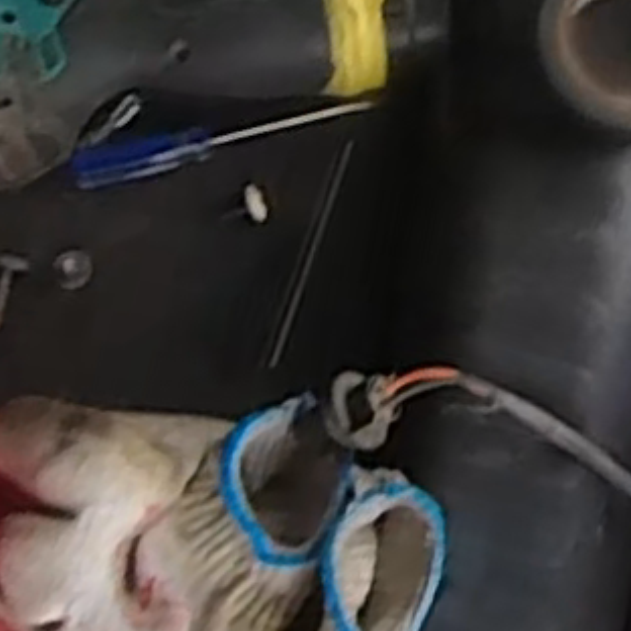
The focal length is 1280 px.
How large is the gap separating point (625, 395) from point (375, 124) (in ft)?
0.482

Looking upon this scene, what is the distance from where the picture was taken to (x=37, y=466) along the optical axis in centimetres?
40.5

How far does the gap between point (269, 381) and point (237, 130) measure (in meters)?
0.097

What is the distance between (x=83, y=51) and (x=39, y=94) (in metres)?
0.026

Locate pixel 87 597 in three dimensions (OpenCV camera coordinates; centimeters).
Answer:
(-6.7, 8.2, 38.6)

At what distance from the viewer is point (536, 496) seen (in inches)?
16.51

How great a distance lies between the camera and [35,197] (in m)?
0.493

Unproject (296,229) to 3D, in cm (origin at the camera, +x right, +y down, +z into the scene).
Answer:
(-0.7, -3.3, 48.7)

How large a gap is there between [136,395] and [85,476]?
85 millimetres

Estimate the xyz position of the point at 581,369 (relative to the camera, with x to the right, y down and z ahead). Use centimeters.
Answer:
(8.7, 1.7, 41.9)

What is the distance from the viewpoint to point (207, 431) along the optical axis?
0.455 metres

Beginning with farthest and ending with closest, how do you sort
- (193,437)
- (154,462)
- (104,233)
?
(104,233)
(193,437)
(154,462)

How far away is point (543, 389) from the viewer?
1.373 ft

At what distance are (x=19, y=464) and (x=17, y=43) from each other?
0.492 feet

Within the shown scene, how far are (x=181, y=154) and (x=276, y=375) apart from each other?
0.300ft

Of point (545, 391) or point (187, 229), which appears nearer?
point (545, 391)

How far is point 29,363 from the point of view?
0.483 meters

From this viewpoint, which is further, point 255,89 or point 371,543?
point 255,89

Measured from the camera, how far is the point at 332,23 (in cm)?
44.9

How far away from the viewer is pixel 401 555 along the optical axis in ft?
1.377

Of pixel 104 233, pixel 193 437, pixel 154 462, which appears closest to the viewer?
pixel 154 462

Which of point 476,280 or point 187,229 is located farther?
point 187,229

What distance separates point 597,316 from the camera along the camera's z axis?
422 mm
